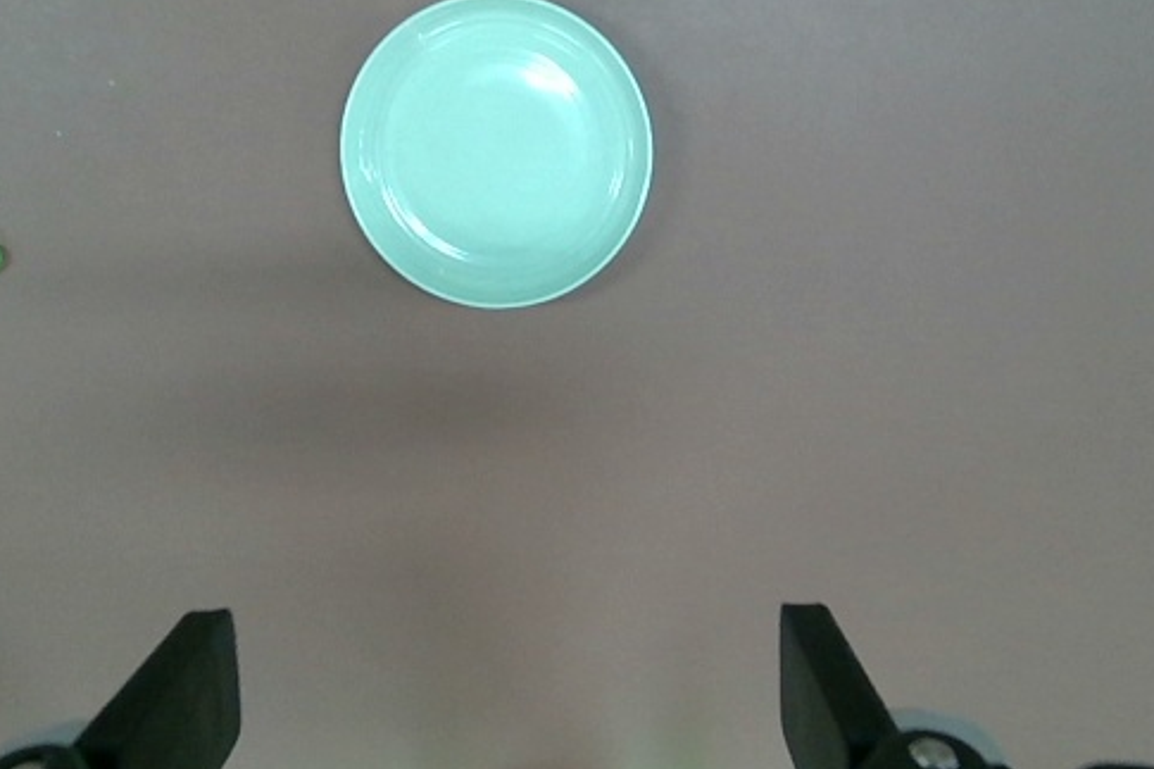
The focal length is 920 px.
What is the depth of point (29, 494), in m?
0.665
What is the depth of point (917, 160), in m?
0.599
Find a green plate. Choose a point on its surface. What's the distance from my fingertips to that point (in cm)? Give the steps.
Where the fingertips would meet: at (508, 622), depth ≈ 16.4 cm
Green plate: at (498, 141), depth ≈ 60.1 cm
Forward = object depth - fingertip depth = 60.1 - 16.4 = 43.7 cm
Right of the fingertips ≈ -3.5 cm
Down from the fingertips ≈ -15.4 cm
Distance = sqrt(forward^2 + right^2 + down^2) = sqrt(43.7^2 + (-3.5)^2 + (-15.4)^2) = 46.5 cm
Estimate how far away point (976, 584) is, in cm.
65.5
